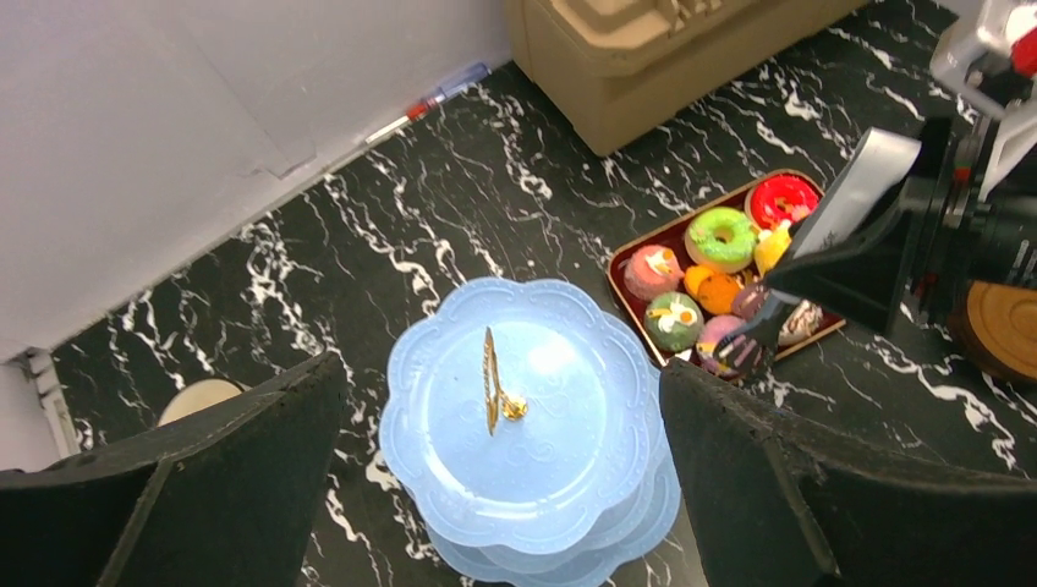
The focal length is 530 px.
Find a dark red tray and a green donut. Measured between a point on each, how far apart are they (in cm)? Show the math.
Dark red tray: pixel (668, 235), depth: about 55.4 cm
Green donut: pixel (722, 235), depth: about 53.5 cm
Offset in the image plane: about 4.9 cm
Depth offset = 55.4 - 53.5 = 1.9 cm
Straight-line distance = sqrt(offset in the image plane^2 + depth offset^2) = sqrt(4.9^2 + 1.9^2) = 5.3 cm
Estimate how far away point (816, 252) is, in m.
0.324
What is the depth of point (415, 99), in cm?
67.8
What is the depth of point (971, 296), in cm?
46.8
